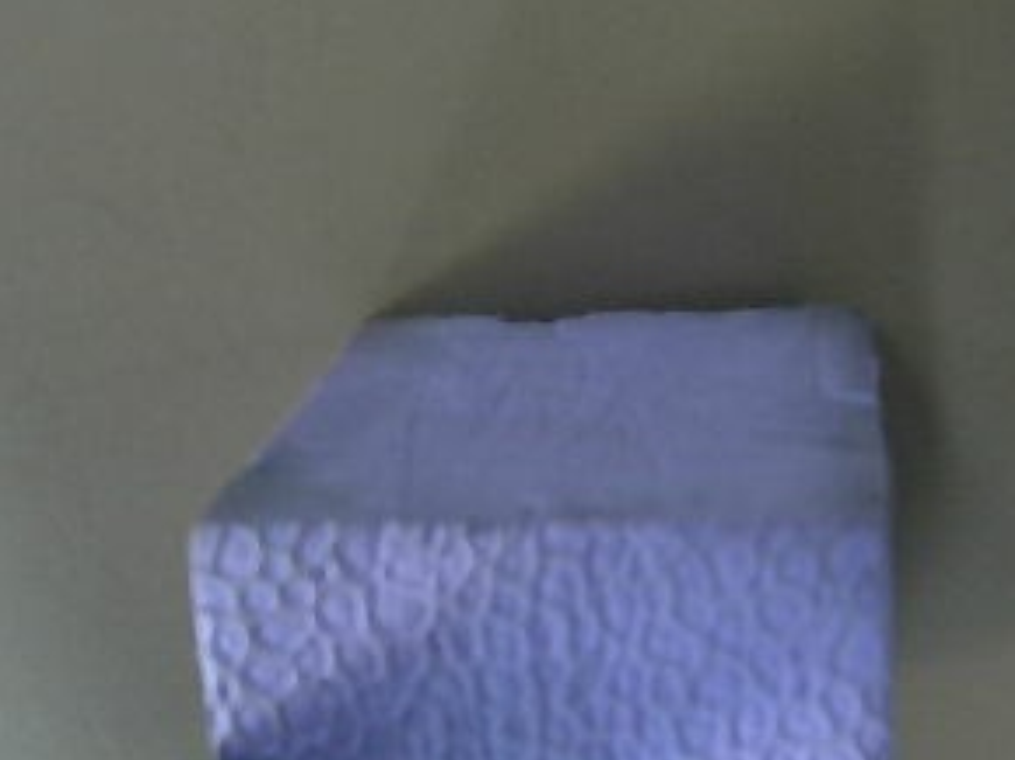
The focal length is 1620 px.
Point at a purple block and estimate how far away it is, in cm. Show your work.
Position in the image: (554, 695)
Edge pixels: (201, 677), (890, 677)
Size in the image = 890 − 201 = 689 px
Real size ≈ 5.9 cm
Distance from the camera = focal length × real size ÷ size in the image = 1620 × 5.9 ÷ 689 = 13.9 cm
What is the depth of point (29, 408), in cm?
19.2
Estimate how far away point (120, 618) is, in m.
0.200
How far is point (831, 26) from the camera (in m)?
0.181
